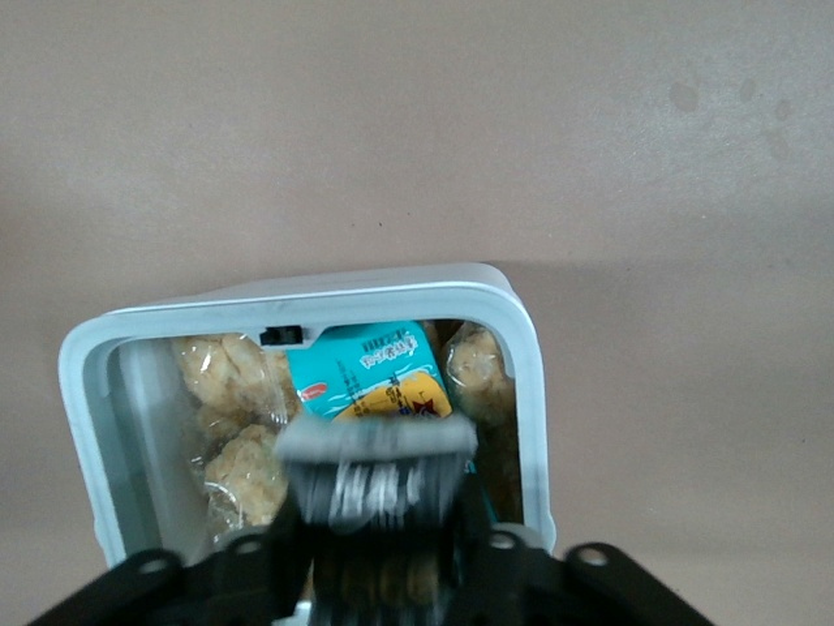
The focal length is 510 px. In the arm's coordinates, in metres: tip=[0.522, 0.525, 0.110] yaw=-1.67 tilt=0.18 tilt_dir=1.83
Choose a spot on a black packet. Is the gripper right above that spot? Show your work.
Black packet: at (374, 470)
Spot straight below the gripper: (387, 498)
Offset right in the image ≈ 0.003 m
Offset up in the image ≈ 0.022 m
Image right, in the arm's axes = (cos(yaw), sin(yaw)) = (cos(-1.67), sin(-1.67)) = (-0.099, -0.995)
Image up, in the arm's axes = (-sin(yaw), cos(yaw)) = (0.995, -0.099)
Move = offset right × image right + offset up × image up = 0.003 × (-0.099, -0.995) + 0.022 × (0.995, -0.099) = (0.022, -0.005) m
Goal = tip + move = (0.522, 0.525) + (0.022, -0.005) = (0.544, 0.520) m
Distance to move = √(0.022² + (-0.005)²) = 0.023 m
Lined up (within 0.02 m)? 0.023 ≥ 0.02, so no
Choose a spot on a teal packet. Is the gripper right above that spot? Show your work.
Teal packet: at (377, 371)
Spot straight below the gripper: (387, 498)
Offset right in the image ≈ -0.002 m
Offset up in the image ≈ 0.043 m
Image right, in the arm's axes = (cos(yaw), sin(yaw)) = (cos(-1.67), sin(-1.67)) = (-0.099, -0.995)
Image up, in the arm's axes = (-sin(yaw), cos(yaw)) = (0.995, -0.099)
Move = offset right × image right + offset up × image up = -0.002 × (-0.099, -0.995) + 0.043 × (0.995, -0.099) = (0.043, -0.002) m
Goal = tip + move = (0.522, 0.525) + (0.043, -0.002) = (0.565, 0.523) m
Distance to move = √(0.043² + (-0.002)²) = 0.043 m
Lined up (within 0.02 m)? 0.043 ≥ 0.02, so no
